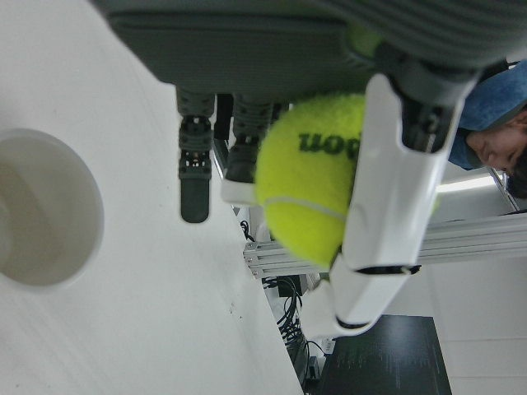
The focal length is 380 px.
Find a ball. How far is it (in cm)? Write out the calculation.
Position in the image: (313, 185)
Endpoints: (292, 252), (317, 97)
Size in pixels = sqrt((317 - 292)^2 + (252 - 97)^2) = 157 px
Actual size: about 4.5 cm
Distance from the camera = focal length * actual size / size in pixels = 380 * 4.5 / 157 = 10.9 cm
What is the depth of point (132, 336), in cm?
38.4
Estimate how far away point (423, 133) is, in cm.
7.6
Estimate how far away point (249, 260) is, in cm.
68.7
